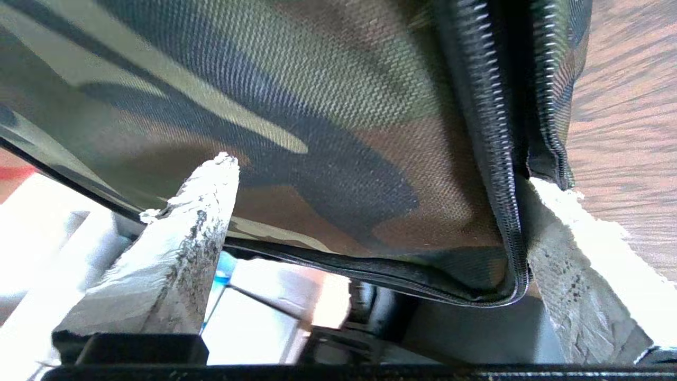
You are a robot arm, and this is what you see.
As far as I can tell, the point at (658,228) is 31 centimetres from the camera.
Depth comparison of the point at (656,248) and the point at (358,323): the farther is the point at (358,323).
The point at (600,178) appears at a camera distance of 28 centimetres.
The point at (596,180) sits 28 centimetres from the camera.
As far as I can tell, the point at (421,353) is 47 centimetres from the camera.
The point at (308,256) appears at a camera distance of 27 centimetres.
The Euclidean distance from the point at (358,323) to the point at (656,248) measures 39 centimetres.
